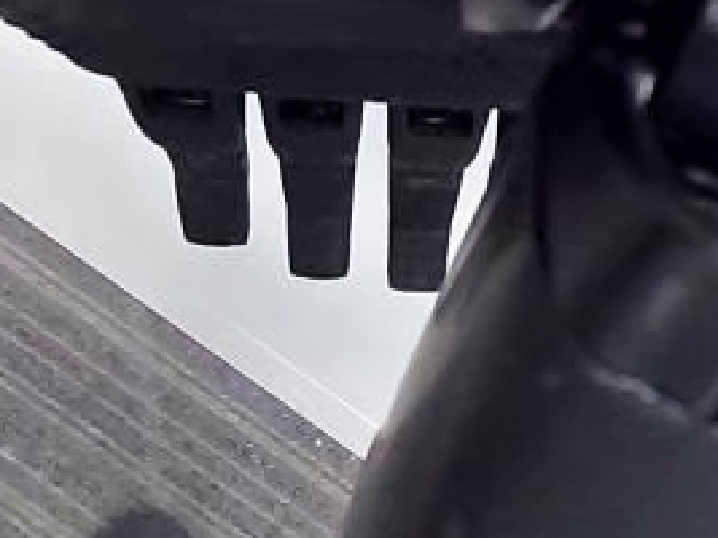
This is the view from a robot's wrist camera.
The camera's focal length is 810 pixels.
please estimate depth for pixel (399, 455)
Approximately 7.3 centimeters
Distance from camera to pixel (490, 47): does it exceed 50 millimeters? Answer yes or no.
Yes
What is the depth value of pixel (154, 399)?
Approximately 70.1 centimeters
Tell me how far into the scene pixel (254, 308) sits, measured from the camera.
Approximately 62.7 centimeters
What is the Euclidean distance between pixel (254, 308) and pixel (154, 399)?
Approximately 14.2 centimeters
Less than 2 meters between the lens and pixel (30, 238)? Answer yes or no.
Yes
